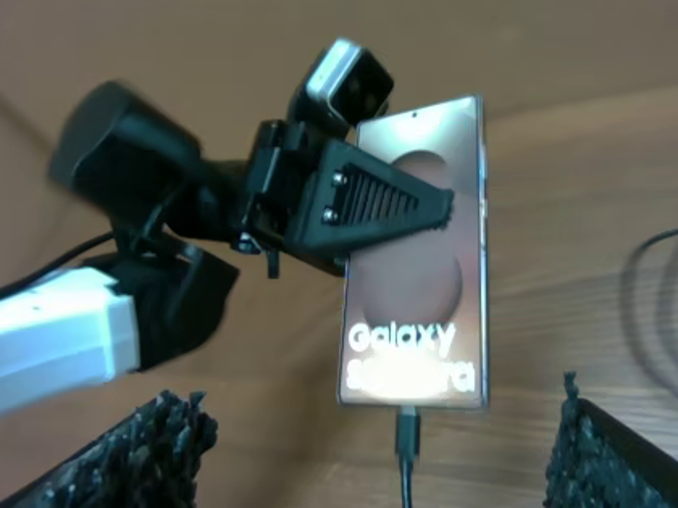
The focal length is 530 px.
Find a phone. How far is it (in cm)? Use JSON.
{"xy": [414, 333], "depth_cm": 25.3}
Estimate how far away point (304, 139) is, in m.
0.289
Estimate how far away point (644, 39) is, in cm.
58.9
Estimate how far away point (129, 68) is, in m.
0.768
